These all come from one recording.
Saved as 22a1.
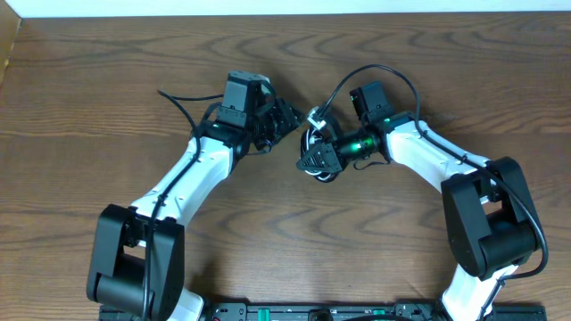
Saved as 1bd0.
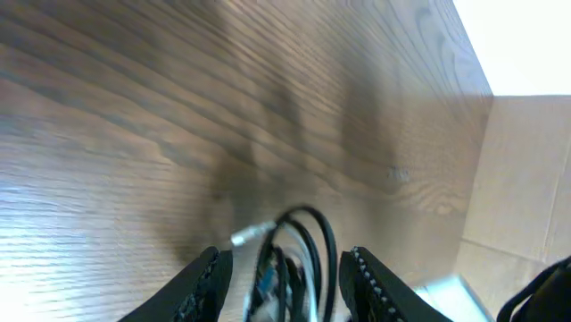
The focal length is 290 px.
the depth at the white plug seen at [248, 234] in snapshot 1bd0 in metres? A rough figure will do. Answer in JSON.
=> {"value_m": 0.24}
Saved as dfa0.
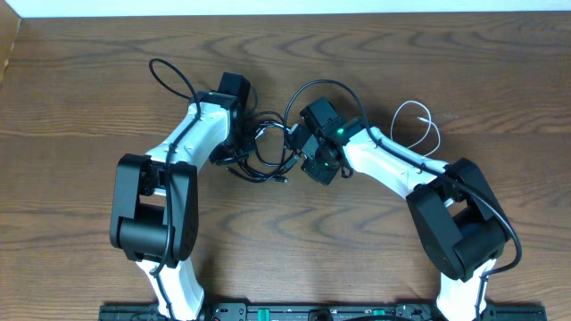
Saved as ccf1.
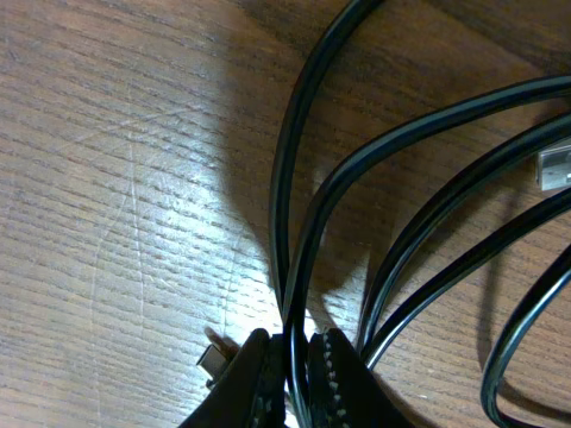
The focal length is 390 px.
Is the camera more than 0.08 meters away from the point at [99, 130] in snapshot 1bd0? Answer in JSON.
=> {"value": true}
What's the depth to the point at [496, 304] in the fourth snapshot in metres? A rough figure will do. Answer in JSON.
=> {"value_m": 0.10}
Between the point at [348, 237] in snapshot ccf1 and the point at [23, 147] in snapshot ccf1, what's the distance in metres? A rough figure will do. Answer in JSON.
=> {"value_m": 0.08}
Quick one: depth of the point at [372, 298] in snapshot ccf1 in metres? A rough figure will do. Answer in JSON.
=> {"value_m": 0.10}
